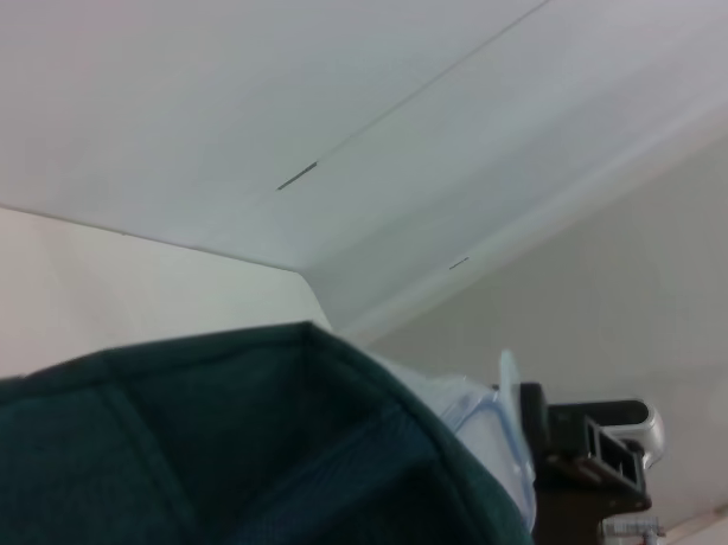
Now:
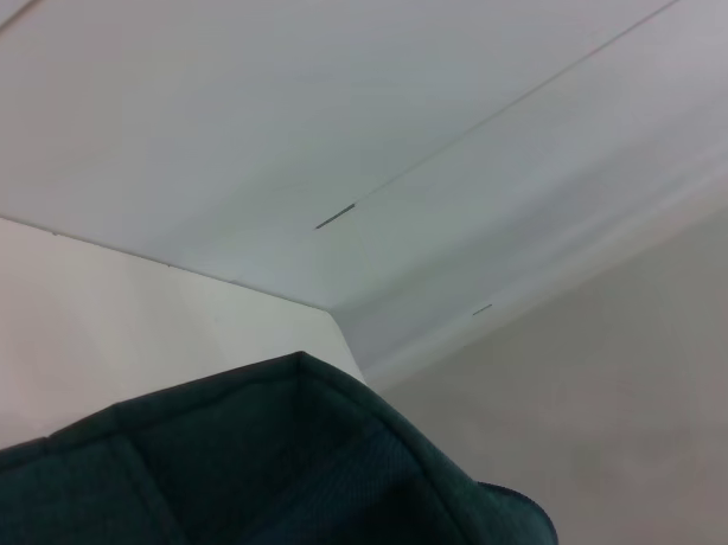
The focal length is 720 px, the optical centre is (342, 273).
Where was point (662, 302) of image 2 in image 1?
[637, 248]
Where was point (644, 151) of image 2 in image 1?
[615, 95]
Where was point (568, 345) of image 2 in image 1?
[545, 295]
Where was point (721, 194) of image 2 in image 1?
[695, 137]
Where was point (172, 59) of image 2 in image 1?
[97, 12]
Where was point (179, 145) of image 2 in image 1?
[117, 106]
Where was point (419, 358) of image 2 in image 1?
[396, 314]
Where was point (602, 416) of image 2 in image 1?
[580, 364]
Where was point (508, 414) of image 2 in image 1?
[487, 365]
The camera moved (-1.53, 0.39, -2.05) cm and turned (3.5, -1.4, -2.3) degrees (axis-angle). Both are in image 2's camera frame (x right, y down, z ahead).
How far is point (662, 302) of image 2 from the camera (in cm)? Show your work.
In image 1: (637, 248)
Lens distortion: small
With the camera's turn undone = (637, 248) rotated by (-3.5, 1.4, 2.3) degrees = (658, 304)
Parallax in x = 658 - 662 = -4 px, too small to triangulate
Depth by eye ~ 138.7 cm
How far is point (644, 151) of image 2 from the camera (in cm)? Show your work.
In image 1: (615, 95)
Lens distortion: small
With the camera's turn undone = (615, 95) rotated by (-3.5, 1.4, 2.3) degrees = (638, 151)
Parallax in x = 638 - 644 = -6 px, too small to triangulate
Depth by eye ~ 84.0 cm
